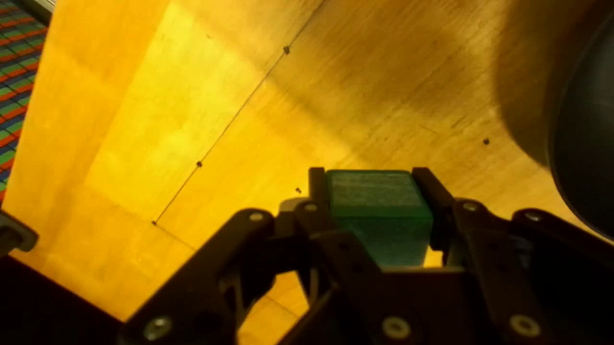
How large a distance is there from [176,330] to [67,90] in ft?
1.03

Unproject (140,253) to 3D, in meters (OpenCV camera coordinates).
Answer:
(-0.193, 0.091, 0.404)

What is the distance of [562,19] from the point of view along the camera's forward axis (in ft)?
0.67

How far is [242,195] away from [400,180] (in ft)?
0.65

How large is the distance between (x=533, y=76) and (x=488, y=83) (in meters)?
0.03

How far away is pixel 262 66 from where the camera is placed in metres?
0.26

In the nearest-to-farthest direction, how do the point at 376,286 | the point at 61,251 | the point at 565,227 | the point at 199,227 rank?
the point at 376,286 → the point at 565,227 → the point at 199,227 → the point at 61,251

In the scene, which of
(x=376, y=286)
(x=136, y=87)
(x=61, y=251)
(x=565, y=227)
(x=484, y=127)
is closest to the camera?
(x=376, y=286)

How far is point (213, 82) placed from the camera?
273 millimetres

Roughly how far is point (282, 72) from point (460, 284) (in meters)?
0.20

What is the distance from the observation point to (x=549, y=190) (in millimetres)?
259

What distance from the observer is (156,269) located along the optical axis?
41.5 cm

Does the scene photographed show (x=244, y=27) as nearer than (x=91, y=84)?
Yes

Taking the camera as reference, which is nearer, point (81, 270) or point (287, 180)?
point (287, 180)

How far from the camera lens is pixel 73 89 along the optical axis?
1.000 ft

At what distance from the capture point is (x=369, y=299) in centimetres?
7.5

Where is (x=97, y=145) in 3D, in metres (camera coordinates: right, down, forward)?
(-0.199, -0.027, 0.332)

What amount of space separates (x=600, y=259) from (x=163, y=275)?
1.381ft

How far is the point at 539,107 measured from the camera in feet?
0.76

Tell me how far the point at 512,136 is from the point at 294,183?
169 millimetres

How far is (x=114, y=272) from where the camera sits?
43.7 cm

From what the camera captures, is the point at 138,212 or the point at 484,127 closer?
the point at 484,127

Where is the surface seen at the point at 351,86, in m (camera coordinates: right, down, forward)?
(0.030, -0.063, 0.251)
